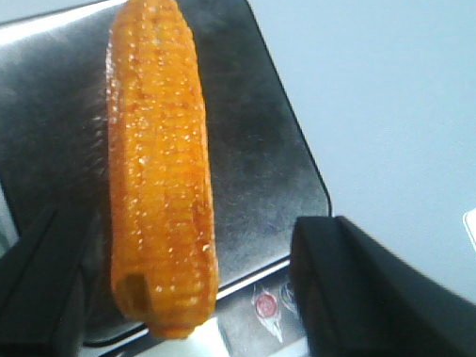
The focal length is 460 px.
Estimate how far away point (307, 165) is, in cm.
22.4
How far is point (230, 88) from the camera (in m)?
0.221
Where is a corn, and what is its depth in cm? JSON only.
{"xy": [164, 264], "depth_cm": 15.5}
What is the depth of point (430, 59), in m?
0.310
